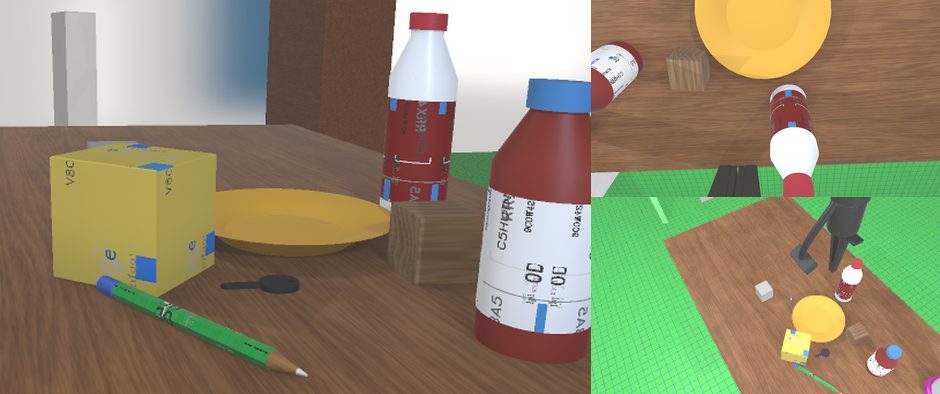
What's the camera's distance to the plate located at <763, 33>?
around 12.2 inches

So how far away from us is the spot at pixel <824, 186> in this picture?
around 66.4 inches

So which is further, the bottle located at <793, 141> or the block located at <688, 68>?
the block

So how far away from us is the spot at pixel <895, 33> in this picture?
around 12.2 inches

